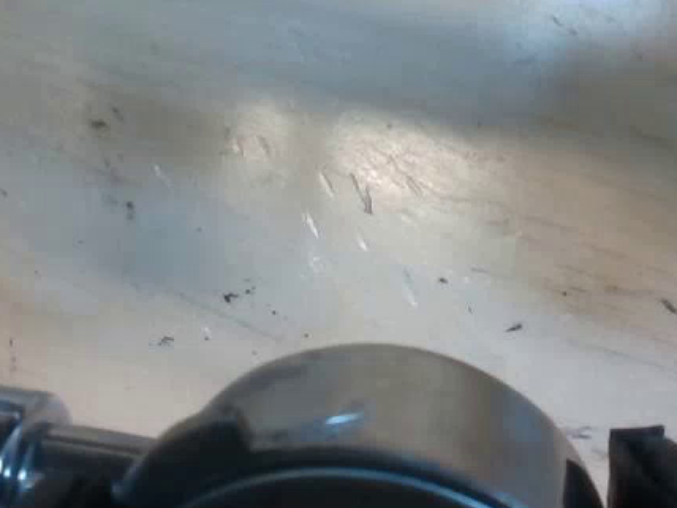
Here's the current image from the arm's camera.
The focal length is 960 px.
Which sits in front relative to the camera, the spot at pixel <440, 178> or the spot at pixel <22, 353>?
the spot at pixel <440, 178>
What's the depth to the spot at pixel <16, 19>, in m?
0.258 m
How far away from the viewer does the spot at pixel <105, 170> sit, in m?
0.262 m
